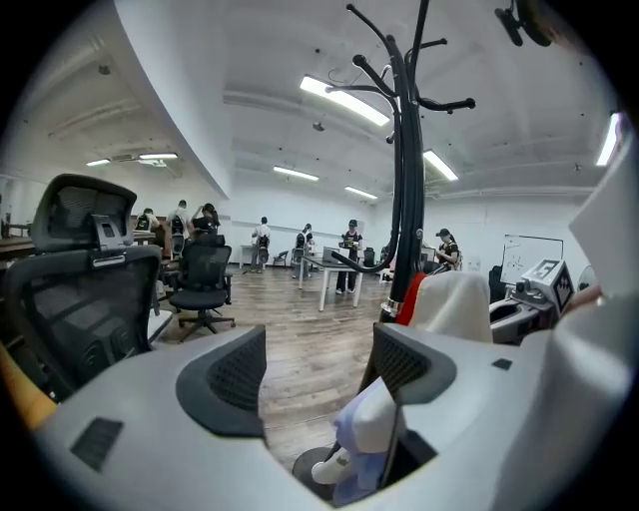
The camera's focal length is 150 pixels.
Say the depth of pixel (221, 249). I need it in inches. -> ~63.9 in
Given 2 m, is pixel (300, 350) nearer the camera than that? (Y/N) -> Y
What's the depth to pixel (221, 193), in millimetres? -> ~3423 mm
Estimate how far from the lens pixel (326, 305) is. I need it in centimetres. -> ~253.8 cm
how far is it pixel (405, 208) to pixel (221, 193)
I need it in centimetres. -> ~453.1 cm
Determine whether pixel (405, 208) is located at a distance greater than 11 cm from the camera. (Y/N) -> Y
